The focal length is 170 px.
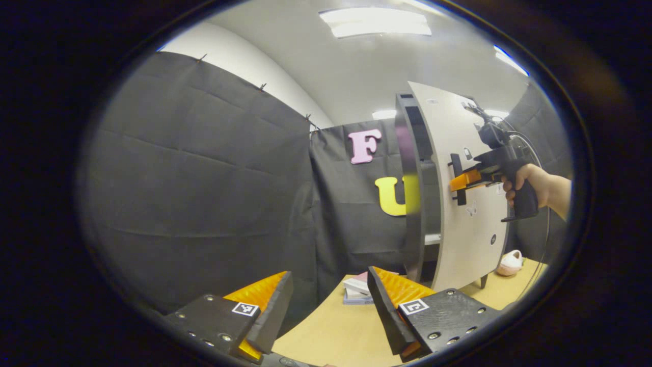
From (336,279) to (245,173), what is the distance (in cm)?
105.1

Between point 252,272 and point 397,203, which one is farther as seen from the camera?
point 397,203

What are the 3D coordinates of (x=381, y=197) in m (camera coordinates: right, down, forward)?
(0.397, 0.106, 1.123)

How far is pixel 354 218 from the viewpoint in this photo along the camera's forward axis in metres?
1.142

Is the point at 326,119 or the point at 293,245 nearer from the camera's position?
the point at 293,245

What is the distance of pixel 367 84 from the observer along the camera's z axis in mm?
2150

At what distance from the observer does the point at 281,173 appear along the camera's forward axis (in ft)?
3.565

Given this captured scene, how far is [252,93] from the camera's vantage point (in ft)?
2.960

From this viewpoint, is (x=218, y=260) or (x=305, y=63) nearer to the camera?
(x=218, y=260)

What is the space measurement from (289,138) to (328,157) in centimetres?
38.7

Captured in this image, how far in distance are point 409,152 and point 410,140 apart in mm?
69

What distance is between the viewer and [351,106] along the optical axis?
9.271 feet

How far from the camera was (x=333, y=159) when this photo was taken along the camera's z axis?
1.379 meters

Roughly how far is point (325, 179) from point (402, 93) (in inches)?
36.93

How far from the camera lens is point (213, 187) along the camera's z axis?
24.42 inches

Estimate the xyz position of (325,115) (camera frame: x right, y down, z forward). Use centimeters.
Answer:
(-1.1, -155.0, 297.8)

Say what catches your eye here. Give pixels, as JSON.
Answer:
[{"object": "handle", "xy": [462, 198]}, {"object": "dark cabinet", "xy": [412, 193]}, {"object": "tan worktop", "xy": [331, 336]}]

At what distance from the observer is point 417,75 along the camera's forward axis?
165.9 cm
